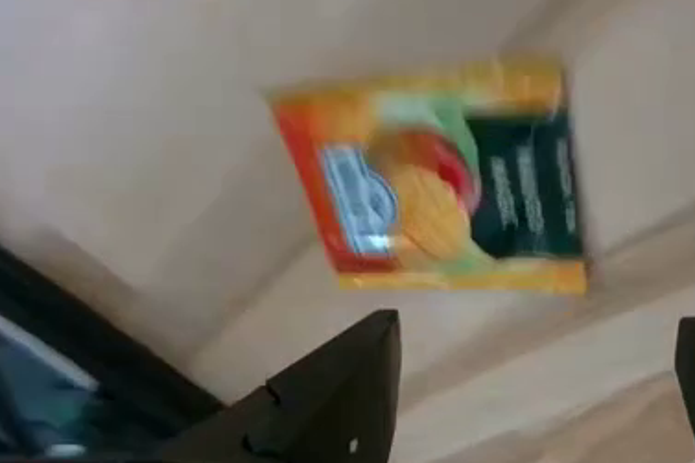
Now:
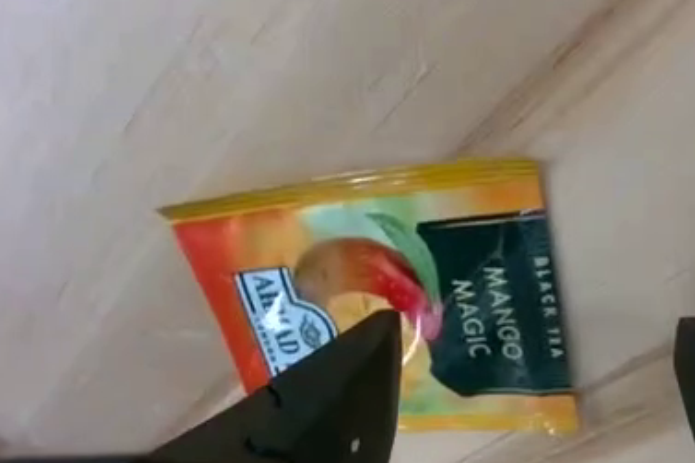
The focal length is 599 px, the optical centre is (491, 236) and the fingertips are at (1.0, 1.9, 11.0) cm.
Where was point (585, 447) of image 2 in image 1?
[590, 308]
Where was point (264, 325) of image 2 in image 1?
[342, 195]
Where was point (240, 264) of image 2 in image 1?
[324, 141]
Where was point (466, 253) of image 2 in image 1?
[502, 137]
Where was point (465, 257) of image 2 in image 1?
[501, 140]
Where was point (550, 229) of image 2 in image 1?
[569, 119]
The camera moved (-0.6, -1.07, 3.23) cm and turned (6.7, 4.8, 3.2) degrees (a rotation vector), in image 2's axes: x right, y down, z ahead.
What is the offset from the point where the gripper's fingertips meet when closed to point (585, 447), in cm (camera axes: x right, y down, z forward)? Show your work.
In image 1: (590, 308)
Lens distortion: small
Corrected for the turn = (590, 308) rotated by (-6.7, -4.8, -3.2) degrees = (546, 375)
Shift in y = 375 − 447 = -72 px
Pixels from centre = 375 − 236 = 139 px
Depth = (focal length × move down − pixels from centre × move ahead) / shift = (599 × (-1.07) − 139 × 3.23) / (-72) = (-640.93 − 448.97) / (-72) = -1089.9 / (-72) = 15.1 cm
Right of the camera = (x − centre x) × depth / focal length = (585 − 491) × 15.1 / 599 = 2.4 cm
Down from the camera = (y − centre y) × depth / focal length = (447 − 236) × 15.1 / 599 = 5.3 cm
From the fingertips = (right, down, depth) − fingertips = (2.4, 5.3, 15.1) − (1.0, 1.9, 11.0) = (1.4, 3.4, 4.1) cm
Would the fingertips close on that exact spot? no
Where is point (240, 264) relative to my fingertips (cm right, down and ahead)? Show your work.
In image 1: (324, 141)
Lens distortion: small
Corrected for the turn = (324, 141) rotated by (-6.7, -4.8, -3.2) degrees = (267, 221)
Shift in y = 221 − 264 = -43 px
Pixels from centre = 221 − 236 = -15 px
Depth = (focal length × move down − pixels from centre × move ahead) / shift = (599 × (-1.07) − (-15) × 3.23) / (-43) = (-640.93 − (-48.45)) / (-43) = -592.48 / (-43) = 13.8 cm
Right of the camera = (x − centre x) × depth / focal length = (240 − 491) × 13.8 / 599 = -5.8 cm
Down from the camera = (y − centre y) × depth / focal length = (264 − 236) × 13.8 / 599 = 0.6 cm
From the fingertips = (right, down, depth) − fingertips = (-5.8, 0.6, 13.8) − (1.0, 1.9, 11.0) = (-6.8, -1.3, 2.8) cm
Would the fingertips close on that exact spot? no
